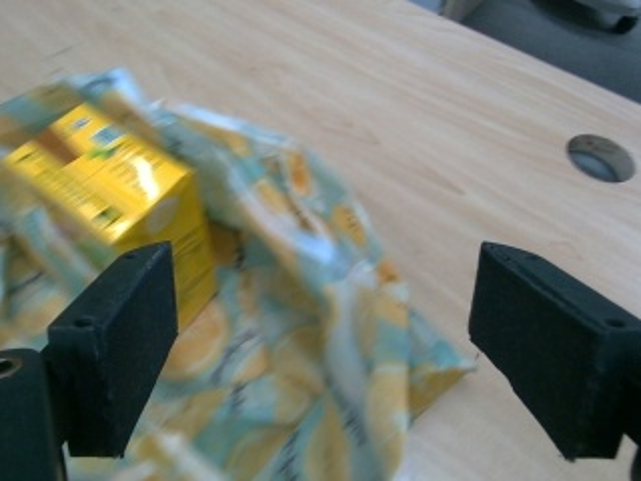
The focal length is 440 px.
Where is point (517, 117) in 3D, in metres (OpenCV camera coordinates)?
(0.155, -0.098, 0.356)

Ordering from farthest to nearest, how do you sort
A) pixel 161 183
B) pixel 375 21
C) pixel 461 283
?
pixel 375 21, pixel 461 283, pixel 161 183

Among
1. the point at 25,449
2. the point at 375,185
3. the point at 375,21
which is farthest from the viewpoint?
the point at 375,21

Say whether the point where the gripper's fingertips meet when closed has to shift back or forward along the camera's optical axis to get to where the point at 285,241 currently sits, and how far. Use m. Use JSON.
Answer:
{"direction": "forward", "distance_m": 0.087}

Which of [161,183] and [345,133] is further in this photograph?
[345,133]

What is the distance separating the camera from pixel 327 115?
1.110ft

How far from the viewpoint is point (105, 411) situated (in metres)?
0.065

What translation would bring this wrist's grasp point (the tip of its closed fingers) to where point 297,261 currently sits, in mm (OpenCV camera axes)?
(-11, 3, 85)

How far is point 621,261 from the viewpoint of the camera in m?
0.288

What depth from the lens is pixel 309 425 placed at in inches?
7.69

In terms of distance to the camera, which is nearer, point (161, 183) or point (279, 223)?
point (161, 183)

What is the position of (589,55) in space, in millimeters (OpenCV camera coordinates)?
(827, -572, 1399)

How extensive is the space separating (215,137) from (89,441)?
0.162 m

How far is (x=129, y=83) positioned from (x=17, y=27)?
261 millimetres

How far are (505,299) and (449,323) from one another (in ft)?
0.564

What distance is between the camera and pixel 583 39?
1.442m

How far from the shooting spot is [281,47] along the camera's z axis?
1.249 feet

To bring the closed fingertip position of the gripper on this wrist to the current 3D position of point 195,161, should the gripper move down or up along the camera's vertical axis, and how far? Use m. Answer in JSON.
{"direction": "up", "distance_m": 0.044}

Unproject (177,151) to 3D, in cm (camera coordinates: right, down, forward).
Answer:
(-6.8, -4.3, 20.3)

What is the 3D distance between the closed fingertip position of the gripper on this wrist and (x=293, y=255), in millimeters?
87

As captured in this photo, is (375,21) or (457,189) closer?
(457,189)

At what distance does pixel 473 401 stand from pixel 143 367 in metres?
0.199

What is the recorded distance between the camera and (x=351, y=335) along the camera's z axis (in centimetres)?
19.1

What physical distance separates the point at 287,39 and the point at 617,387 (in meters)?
0.386

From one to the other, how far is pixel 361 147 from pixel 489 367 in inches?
6.72

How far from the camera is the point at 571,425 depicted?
7.3 centimetres

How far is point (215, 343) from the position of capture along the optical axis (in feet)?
0.755
